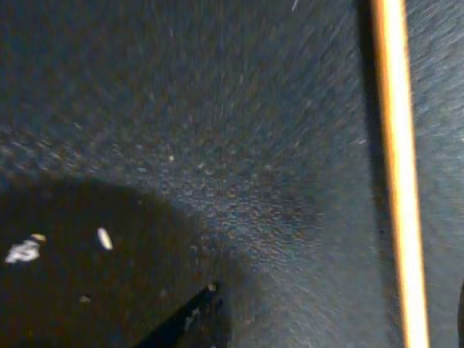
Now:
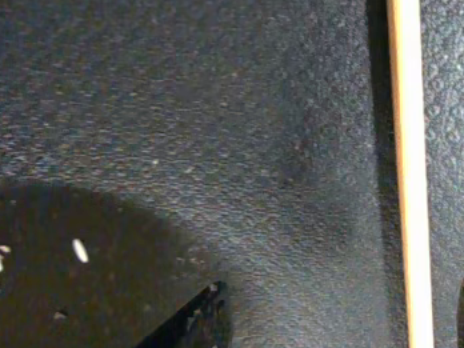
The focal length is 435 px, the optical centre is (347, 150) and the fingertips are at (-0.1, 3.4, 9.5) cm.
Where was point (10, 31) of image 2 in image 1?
[47, 44]
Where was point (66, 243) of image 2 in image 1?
[92, 232]
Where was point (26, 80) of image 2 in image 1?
[60, 87]
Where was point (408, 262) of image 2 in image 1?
[402, 253]
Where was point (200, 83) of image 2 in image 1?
[211, 86]
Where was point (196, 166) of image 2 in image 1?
[208, 161]
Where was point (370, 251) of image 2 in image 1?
[366, 239]
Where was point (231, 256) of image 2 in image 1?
[239, 244]
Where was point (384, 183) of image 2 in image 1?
[377, 176]
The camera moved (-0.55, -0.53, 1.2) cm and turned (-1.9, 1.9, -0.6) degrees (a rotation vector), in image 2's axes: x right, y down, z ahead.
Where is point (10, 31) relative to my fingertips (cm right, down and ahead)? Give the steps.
In image 1: (47, 44)
Lens distortion: small
Without the rotation = (47, 44) rotated by (1.9, -1.9, 0.6) degrees = (24, 22)
Disparity in x = 24 - 10 = 14 px
Pixels from centre = 24 - 347 = -323 px
Depth = (focal length * move right - pixels from centre * move ahead) / disparity = (435 * (-0.55) - (-323) * 1.2) / 14 = (-239.25 - (-387.6)) / 14 = 148.35 / 14 = 10.6 cm
Right of the camera ~ -8.4 cm
Down from the camera ~ -2.9 cm
Offset = (right, down, depth) - fingertips = (-8.4, -2.9, 10.6) - (-0.1, 3.4, 9.5) = (-8.3, -6.3, 1.1) cm
Between the fingers? no
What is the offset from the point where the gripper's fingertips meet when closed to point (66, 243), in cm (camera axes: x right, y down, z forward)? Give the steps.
In image 1: (92, 232)
Lens distortion: small
Without the rotation = (92, 232) rotated by (1.9, -1.9, 0.6) degrees = (73, 216)
Disparity in y = 216 - 243 = -27 px
Pixels from centre = 216 - 150 = 66 px
Depth = (focal length * move down - pixels from centre * move ahead) / disparity = (435 * (-0.53) - 66 * 1.2) / (-27) = (-230.55 - 79.2) / (-27) = -309.75 / (-27) = 11.5 cm
Right of the camera = (x - centre x) * depth / focal length = (66 - 347) * 11.5 / 435 = -7.4 cm
Down from the camera = (y - centre y) * depth / focal length = (243 - 150) * 11.5 / 435 = 2.5 cm
Offset = (right, down, depth) - fingertips = (-7.4, 2.5, 11.5) - (-0.1, 3.4, 9.5) = (-7.3, -0.9, 2.0) cm
Between the fingers? no
